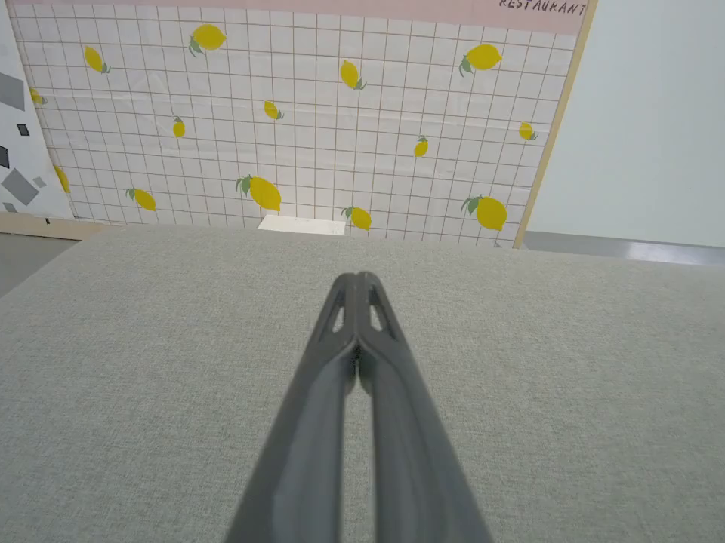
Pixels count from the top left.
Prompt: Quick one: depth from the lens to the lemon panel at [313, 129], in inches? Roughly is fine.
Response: 34 in

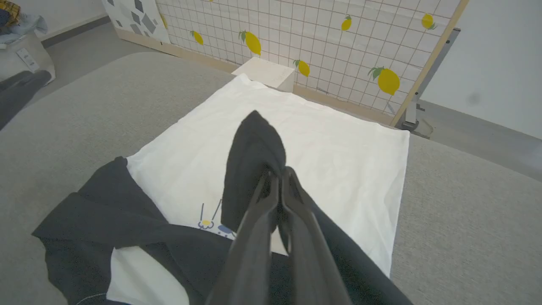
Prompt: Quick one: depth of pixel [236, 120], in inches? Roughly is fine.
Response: 14 in

